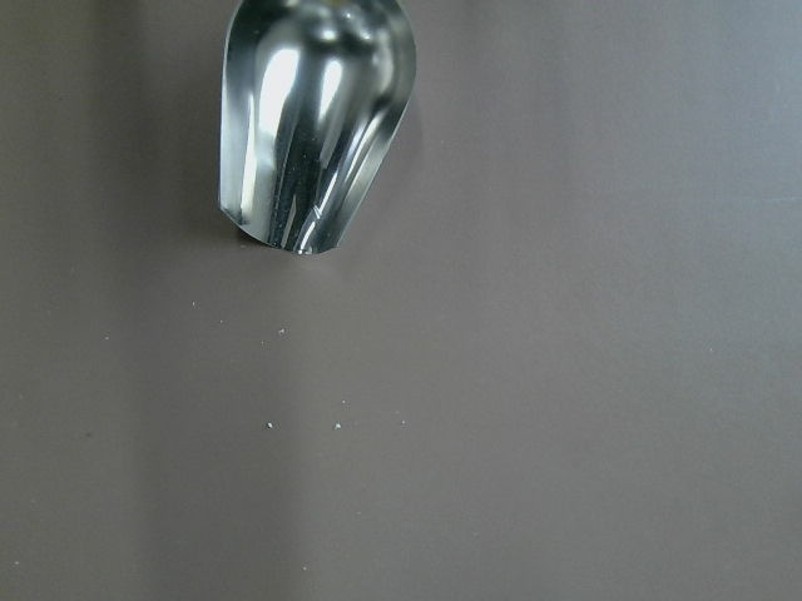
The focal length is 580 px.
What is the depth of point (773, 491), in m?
0.341
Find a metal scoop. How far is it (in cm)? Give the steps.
Pixel: (318, 71)
Edges: (222, 122), (395, 129)
Apparent size = √((395 - 222)² + (129 - 122)²) = 173 px
Physical size ≈ 8.9 cm
Depth = focal length · physical size / apparent size = 580 · 8.9 / 173 = 29.8 cm
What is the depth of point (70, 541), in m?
0.340
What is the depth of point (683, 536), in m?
0.342
